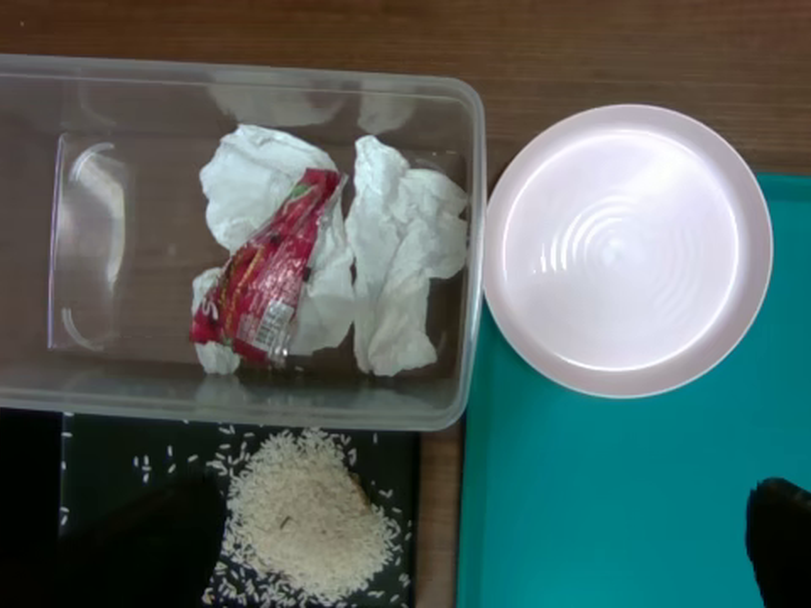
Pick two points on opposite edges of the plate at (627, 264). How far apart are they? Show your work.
Actual span ≈ 18.8 cm
Edges: (627, 105), (627, 396)
Apparent span = 396 − 105 = 291 px
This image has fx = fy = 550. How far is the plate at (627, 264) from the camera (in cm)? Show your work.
Depth = focal length × actual span ÷ apparent span = 550 × 18.8 ÷ 291 = 35.5 cm
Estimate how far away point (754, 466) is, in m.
0.378
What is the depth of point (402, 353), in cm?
36.4
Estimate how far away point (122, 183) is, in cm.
38.6
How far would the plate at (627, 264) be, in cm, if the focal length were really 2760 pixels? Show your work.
Depth = focal length × actual span ÷ apparent span = 2760 × 18.8 ÷ 291 = 178.3 cm
